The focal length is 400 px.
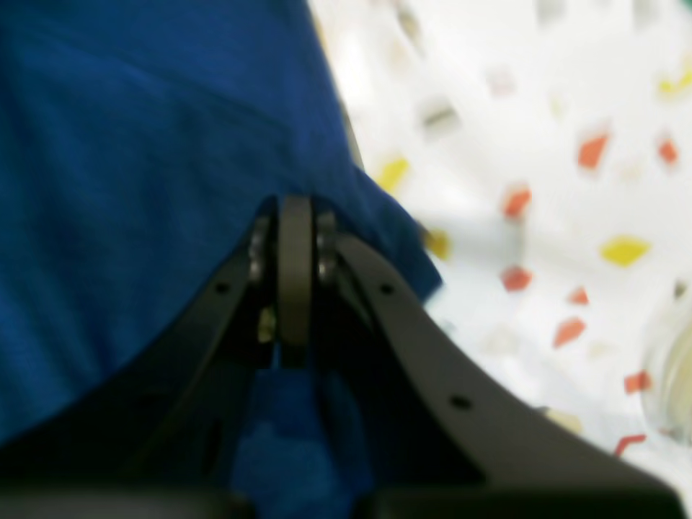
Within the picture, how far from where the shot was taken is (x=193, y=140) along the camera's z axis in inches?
4.52

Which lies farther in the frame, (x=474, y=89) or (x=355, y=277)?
(x=474, y=89)

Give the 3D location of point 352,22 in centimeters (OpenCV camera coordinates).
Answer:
(0.1, -7.0, 11.7)

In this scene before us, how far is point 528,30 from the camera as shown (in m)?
0.116

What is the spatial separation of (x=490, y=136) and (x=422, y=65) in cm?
2.9

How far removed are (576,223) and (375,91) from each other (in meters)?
0.072

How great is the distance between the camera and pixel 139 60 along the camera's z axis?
0.356ft

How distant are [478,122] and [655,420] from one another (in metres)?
0.111

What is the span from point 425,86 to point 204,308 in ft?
0.298

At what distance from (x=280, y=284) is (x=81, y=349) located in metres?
0.099

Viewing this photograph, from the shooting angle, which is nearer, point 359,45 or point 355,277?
point 355,277

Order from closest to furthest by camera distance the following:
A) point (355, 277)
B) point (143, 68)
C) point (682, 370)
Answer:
point (355, 277)
point (143, 68)
point (682, 370)

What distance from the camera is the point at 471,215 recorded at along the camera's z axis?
12.7 centimetres

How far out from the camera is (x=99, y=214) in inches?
4.68

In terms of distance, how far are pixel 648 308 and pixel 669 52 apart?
0.073m

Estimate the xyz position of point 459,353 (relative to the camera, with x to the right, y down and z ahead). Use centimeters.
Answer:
(1.9, 1.6, 7.0)

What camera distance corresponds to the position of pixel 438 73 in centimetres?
11.9

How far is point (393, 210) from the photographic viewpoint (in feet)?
0.412

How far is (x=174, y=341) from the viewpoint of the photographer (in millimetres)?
66

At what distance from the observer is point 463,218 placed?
0.127 metres

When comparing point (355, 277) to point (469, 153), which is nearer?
point (355, 277)

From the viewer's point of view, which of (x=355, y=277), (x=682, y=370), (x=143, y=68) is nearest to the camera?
(x=355, y=277)

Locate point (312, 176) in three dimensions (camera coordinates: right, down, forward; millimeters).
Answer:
(-10, -24, 115)
